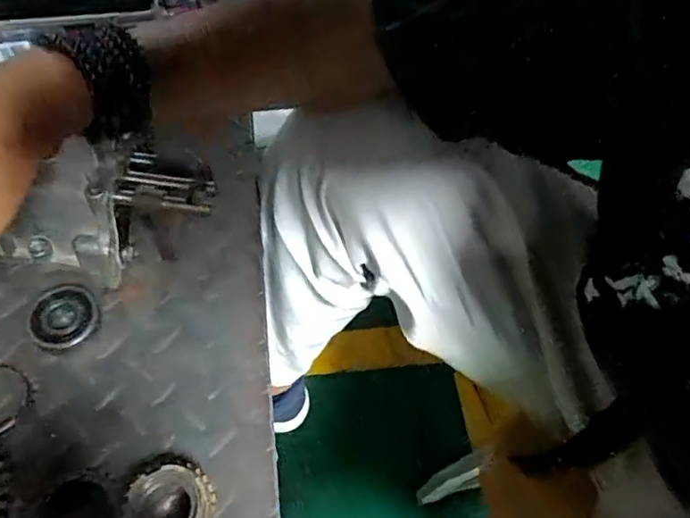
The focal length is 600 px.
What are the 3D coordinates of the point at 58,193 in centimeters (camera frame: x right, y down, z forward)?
(-20.5, -4.7, 41.7)

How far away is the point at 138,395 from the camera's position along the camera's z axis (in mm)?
416

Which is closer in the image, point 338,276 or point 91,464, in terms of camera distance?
point 91,464

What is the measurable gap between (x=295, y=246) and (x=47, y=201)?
190 mm

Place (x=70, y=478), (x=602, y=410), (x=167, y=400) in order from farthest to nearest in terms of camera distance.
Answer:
(x=602, y=410) > (x=167, y=400) > (x=70, y=478)

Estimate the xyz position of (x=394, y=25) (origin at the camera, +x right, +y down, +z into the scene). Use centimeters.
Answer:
(3.2, -15.2, 39.0)

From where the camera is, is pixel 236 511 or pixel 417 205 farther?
pixel 417 205

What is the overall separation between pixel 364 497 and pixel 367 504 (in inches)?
0.47

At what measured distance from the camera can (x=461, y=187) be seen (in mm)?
425

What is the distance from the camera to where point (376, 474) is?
1028mm

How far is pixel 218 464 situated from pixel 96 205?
7.78 inches

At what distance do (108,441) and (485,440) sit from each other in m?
0.586

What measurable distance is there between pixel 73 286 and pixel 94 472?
0.139 m

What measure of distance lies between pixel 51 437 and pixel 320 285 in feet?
0.778

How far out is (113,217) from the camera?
42.4 cm

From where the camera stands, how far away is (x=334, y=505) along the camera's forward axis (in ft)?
3.291

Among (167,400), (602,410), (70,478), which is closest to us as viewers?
(70,478)

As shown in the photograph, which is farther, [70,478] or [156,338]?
[156,338]

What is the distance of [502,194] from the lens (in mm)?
436

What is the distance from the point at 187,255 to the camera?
1.554 ft

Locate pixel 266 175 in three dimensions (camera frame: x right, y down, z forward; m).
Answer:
(-0.060, -0.063, 0.450)

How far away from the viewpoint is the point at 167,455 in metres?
0.391

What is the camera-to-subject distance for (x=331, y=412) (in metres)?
1.065
